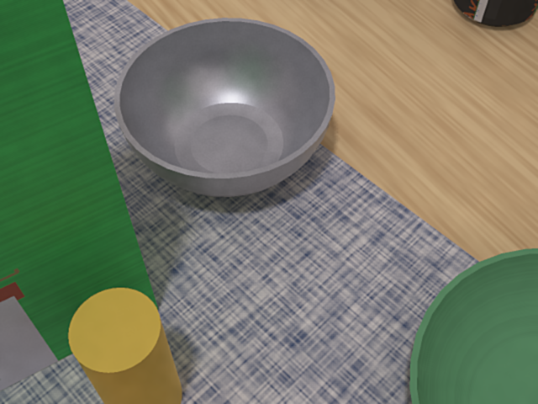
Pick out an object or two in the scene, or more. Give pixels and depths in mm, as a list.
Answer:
- bowl (224,105): 415 mm

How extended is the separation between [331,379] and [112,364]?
4.64 inches

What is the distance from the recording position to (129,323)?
9.99 inches

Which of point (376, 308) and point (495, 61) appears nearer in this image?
point (376, 308)

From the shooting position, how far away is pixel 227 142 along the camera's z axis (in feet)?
1.31

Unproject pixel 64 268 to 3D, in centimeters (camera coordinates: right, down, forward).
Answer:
(-8.3, 2.7, 27.2)

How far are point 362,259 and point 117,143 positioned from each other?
164mm

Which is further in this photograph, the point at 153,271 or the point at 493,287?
the point at 153,271

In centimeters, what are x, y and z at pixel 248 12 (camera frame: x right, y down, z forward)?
(-1.5, -13.6, 47.7)

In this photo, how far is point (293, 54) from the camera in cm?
39.3

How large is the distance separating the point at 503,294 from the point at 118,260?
0.605 ft

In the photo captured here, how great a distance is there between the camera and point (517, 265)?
32.3 cm

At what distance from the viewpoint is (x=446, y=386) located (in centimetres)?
30.5

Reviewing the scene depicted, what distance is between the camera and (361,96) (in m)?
0.43

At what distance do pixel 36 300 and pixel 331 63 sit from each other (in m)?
0.26

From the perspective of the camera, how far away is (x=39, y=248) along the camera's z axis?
255mm

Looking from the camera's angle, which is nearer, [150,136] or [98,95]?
[150,136]

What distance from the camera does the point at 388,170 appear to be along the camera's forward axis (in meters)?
0.39
